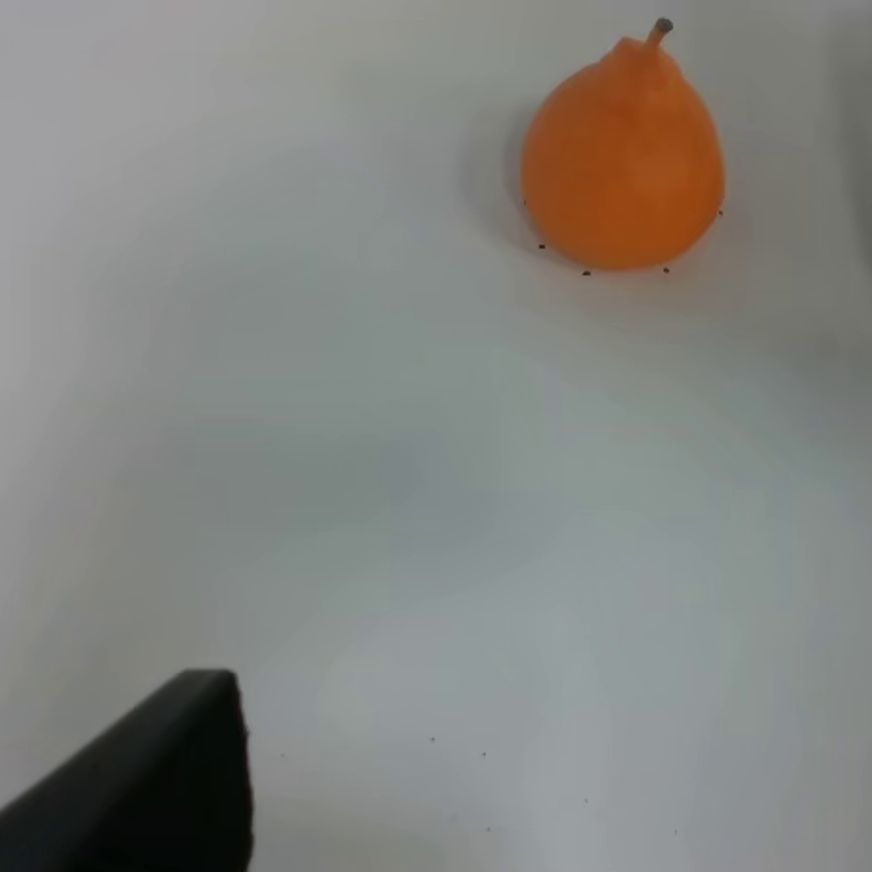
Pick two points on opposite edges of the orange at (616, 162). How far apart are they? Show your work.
Real size: about 8.3 cm
Edge pixels: (522, 203), (712, 122)
Apparent size = sqrt((712 - 522)^2 + (203 - 122)^2) = 207 px
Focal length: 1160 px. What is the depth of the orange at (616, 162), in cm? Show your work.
Depth = focal length * real size / apparent size = 1160 * 8.3 / 207 = 46.5 cm
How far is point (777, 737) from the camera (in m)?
0.385
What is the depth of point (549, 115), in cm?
46.8
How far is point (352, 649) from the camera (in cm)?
39.6
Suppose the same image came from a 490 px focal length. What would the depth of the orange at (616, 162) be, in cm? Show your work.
Depth = focal length * real size / apparent size = 490 * 8.3 / 207 = 19.6 cm
